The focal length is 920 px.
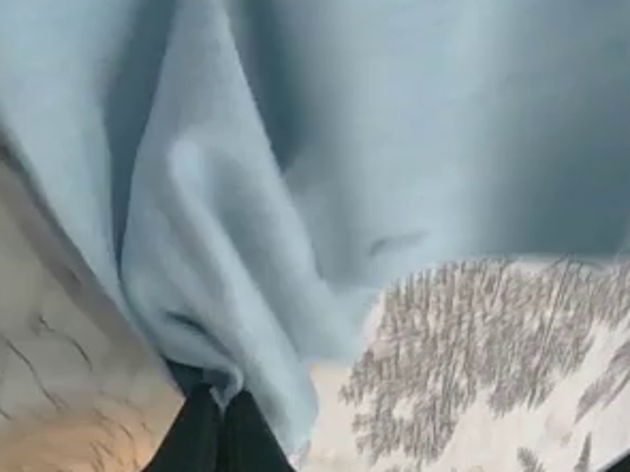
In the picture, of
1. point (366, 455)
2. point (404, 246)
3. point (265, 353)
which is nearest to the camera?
point (265, 353)

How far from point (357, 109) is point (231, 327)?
3.8 cm

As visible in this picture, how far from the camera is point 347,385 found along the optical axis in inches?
7.08

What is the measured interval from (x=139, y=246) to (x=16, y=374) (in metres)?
0.028

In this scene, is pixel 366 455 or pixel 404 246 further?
pixel 366 455

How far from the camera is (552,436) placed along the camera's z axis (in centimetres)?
24.1

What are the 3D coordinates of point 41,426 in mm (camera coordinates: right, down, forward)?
(-43, 30, 141)

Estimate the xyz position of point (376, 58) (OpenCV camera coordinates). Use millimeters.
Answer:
(9, -26, 140)

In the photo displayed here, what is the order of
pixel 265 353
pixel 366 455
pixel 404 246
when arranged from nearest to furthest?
pixel 265 353 → pixel 404 246 → pixel 366 455

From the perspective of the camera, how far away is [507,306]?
0.649ft

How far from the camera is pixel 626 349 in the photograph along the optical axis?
0.239 m

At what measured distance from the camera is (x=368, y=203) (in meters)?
0.153

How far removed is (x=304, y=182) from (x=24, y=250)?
0.044 metres

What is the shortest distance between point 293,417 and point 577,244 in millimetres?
77

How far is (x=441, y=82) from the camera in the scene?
0.493ft

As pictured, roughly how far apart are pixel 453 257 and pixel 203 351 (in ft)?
0.190

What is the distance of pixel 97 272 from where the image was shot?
0.421ft

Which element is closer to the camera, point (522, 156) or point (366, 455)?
point (522, 156)

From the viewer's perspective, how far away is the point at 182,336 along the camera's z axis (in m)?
0.136

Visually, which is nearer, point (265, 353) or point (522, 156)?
point (265, 353)

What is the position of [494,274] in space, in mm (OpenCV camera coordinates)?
(36, 8, 189)

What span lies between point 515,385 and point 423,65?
0.323ft

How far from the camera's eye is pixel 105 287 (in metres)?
0.130
